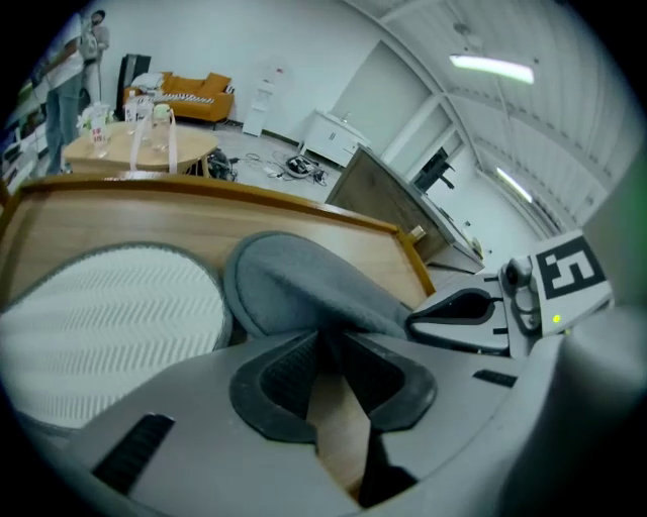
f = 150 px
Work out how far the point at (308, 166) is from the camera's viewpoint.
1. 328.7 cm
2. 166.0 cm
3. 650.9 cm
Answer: 2
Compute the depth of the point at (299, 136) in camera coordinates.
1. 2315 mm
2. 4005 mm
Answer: 1
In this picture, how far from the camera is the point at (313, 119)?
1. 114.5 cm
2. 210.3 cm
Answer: 2
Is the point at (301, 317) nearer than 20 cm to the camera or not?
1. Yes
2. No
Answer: 1
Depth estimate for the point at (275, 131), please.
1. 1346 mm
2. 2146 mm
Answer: 2
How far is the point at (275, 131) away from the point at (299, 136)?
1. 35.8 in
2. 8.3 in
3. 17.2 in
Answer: 3
